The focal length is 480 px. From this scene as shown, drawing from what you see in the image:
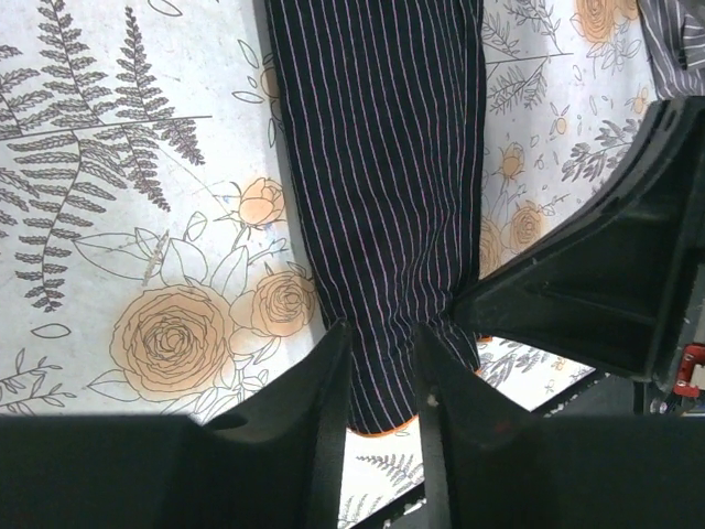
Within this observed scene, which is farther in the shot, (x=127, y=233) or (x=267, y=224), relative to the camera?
(x=267, y=224)

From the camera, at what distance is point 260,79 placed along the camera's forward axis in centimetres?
17.2

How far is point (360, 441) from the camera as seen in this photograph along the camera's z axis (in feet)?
0.708

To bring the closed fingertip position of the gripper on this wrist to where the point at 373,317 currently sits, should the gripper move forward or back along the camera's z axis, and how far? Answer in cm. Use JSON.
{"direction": "forward", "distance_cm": 3.2}

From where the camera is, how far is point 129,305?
159 millimetres

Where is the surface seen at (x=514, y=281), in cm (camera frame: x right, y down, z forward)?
(6.6, 0.7, 18.7)

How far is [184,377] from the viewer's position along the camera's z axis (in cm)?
17.1

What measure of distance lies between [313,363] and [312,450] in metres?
0.032

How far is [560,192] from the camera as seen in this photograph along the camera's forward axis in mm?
272

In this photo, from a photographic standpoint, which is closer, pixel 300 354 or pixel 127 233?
pixel 127 233

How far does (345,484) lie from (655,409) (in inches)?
10.76

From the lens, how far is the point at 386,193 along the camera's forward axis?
0.598ft

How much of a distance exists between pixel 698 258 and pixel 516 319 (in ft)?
0.229

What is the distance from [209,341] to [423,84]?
127 mm

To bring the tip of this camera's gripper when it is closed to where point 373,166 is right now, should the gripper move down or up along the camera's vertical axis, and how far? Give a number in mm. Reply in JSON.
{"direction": "up", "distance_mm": 58}

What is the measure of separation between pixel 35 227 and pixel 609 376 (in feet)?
1.133

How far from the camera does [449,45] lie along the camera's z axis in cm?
19.3

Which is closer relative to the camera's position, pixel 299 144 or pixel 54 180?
pixel 54 180

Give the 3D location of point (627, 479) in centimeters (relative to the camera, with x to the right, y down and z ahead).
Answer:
(1.8, 1.4, 3.0)

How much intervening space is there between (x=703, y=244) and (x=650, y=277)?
24mm

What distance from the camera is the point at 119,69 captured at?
5.87 inches

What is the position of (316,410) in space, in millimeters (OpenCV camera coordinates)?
(-6, 25, 81)

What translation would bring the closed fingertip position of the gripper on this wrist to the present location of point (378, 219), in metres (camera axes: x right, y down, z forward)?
(0.000, -0.037, 0.033)

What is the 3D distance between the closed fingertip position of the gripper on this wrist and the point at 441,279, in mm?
58

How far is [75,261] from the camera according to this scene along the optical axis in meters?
0.150
